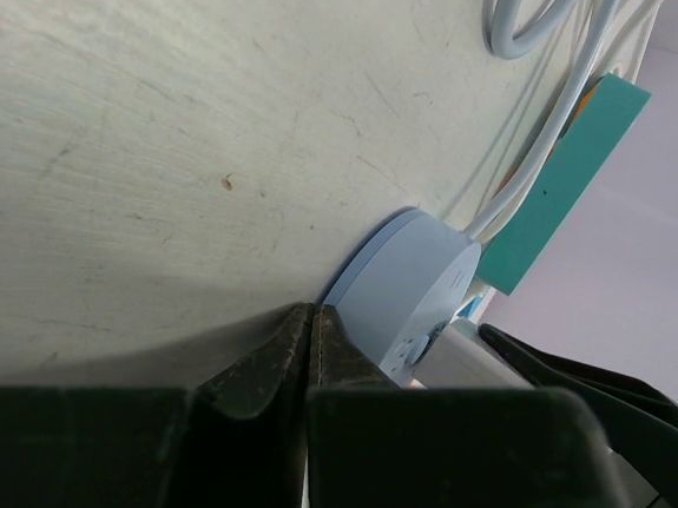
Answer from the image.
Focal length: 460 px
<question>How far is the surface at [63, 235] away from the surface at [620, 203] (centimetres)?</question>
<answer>86.7 centimetres</answer>
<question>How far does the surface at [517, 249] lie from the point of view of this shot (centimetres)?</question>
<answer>31.9 centimetres</answer>
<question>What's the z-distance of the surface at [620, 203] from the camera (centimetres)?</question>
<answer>76.6 centimetres</answer>
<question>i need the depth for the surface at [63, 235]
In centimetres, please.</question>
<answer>6.5 centimetres</answer>
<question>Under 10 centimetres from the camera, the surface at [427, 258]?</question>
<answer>nope</answer>
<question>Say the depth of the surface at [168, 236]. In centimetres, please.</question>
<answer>8.3 centimetres</answer>
